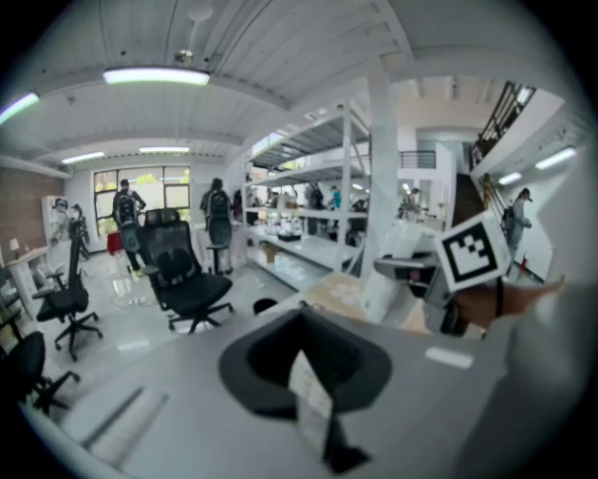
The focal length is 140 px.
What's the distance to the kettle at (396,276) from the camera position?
~18.0 cm

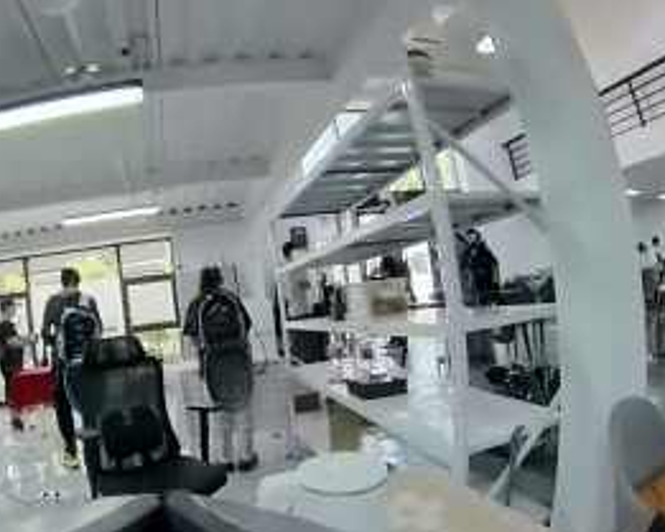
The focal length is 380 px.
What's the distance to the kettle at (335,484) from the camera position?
~48.5 cm

